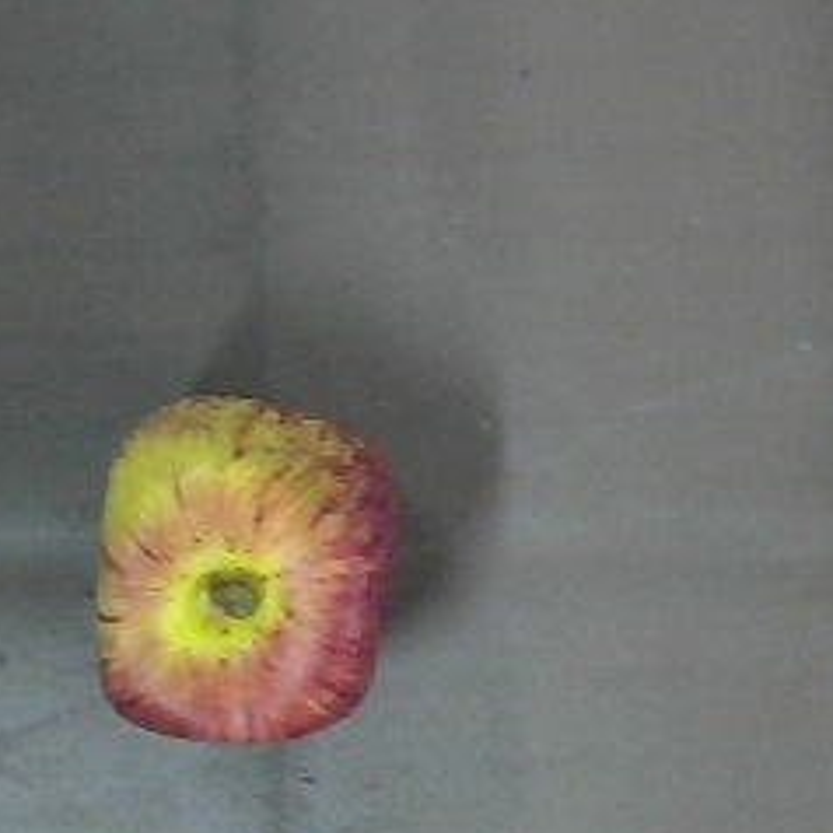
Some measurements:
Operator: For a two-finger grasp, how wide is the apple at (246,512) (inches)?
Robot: Just about 2in.
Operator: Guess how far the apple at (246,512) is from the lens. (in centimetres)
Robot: Close to 30cm.
